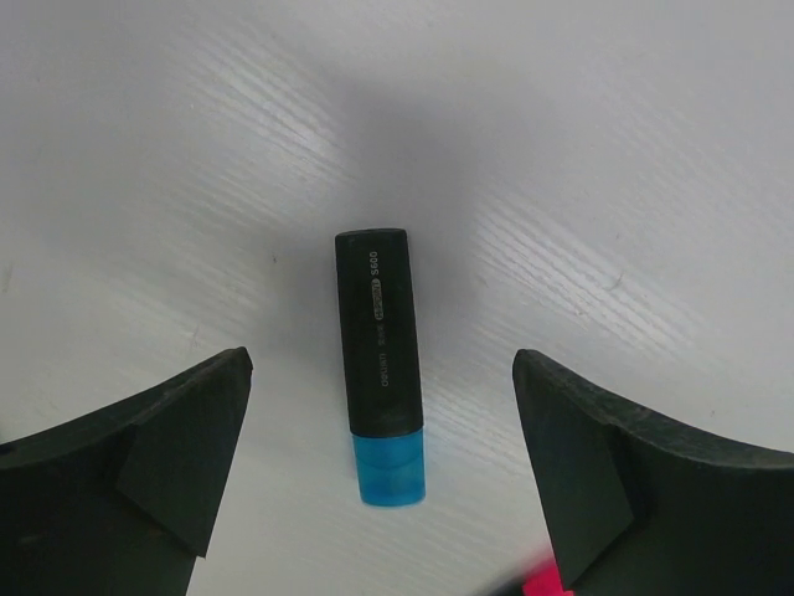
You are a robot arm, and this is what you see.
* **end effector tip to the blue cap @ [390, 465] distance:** 5.1 cm.
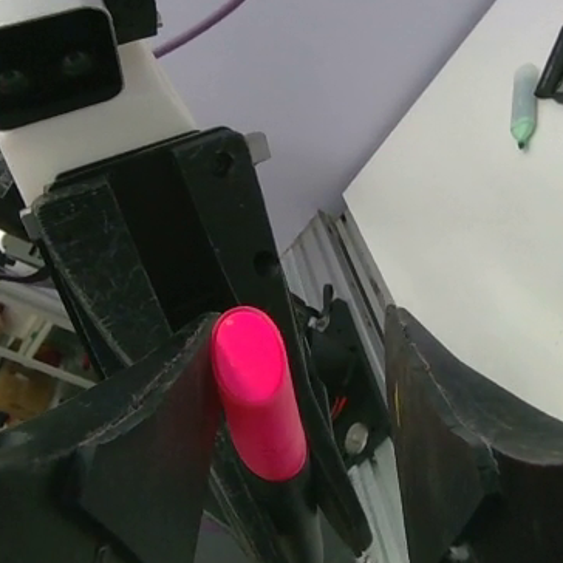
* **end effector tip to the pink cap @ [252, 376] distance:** 2.5 cm.
